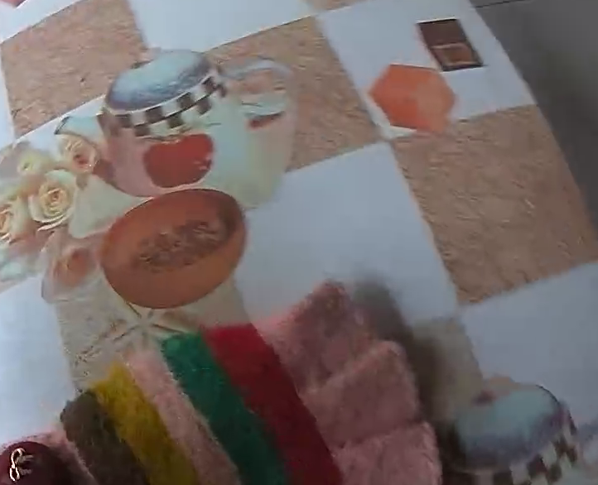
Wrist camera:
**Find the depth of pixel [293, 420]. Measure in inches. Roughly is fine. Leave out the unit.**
5

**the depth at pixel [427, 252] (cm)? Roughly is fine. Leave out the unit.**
17

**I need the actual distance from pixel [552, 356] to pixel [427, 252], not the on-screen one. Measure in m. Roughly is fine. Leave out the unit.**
0.05

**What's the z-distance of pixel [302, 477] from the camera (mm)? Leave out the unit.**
135

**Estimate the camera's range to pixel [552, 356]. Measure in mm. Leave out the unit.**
153

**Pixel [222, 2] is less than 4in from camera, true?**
no

